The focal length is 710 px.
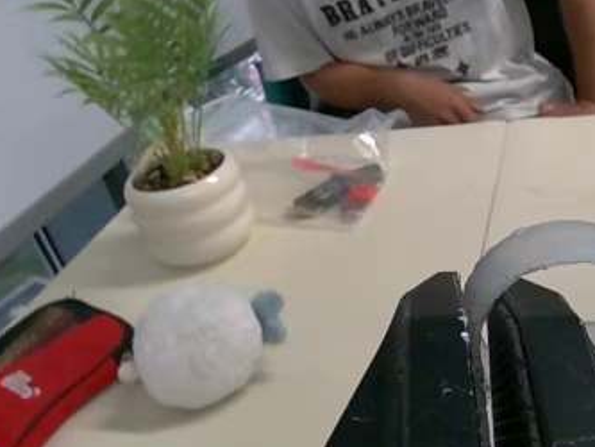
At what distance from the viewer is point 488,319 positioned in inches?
3.39

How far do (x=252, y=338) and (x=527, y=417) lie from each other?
15.21 inches

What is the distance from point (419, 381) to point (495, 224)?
51.5 centimetres

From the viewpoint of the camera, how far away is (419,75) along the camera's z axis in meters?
1.060

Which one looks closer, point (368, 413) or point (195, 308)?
point (368, 413)

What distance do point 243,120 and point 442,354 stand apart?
2.198ft

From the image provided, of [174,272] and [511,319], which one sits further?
[174,272]

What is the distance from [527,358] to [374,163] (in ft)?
1.994

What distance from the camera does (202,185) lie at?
0.577 m

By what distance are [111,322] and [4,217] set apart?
384 mm

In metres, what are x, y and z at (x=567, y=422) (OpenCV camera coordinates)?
(0.025, 0.019, 0.063)

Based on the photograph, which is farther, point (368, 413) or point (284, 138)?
point (284, 138)

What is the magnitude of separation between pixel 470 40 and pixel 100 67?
27.10 inches

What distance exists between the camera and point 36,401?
1.576ft

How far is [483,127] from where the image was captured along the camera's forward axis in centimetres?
72.0

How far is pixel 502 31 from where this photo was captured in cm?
105.3

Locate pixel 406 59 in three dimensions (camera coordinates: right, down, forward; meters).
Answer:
(0.169, -0.253, 1.089)

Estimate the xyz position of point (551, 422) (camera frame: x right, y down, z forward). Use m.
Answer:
(0.024, 0.019, 0.063)

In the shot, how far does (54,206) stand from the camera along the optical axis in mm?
906

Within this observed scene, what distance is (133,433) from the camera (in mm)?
455

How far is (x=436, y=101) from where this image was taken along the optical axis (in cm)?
102.7

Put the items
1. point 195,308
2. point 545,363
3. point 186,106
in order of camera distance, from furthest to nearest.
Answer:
point 186,106 > point 195,308 > point 545,363

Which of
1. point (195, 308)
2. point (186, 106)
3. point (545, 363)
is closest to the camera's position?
point (545, 363)
